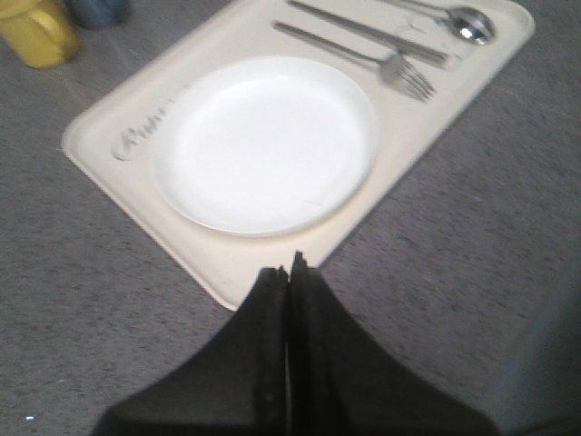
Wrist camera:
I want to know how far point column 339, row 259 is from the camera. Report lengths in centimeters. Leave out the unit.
30.5
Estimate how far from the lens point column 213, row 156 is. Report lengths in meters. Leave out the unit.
0.373
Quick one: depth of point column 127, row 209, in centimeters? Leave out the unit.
34.4
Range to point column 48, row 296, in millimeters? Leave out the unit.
324
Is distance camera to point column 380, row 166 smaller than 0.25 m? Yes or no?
no
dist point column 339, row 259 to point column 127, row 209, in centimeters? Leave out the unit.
16.7
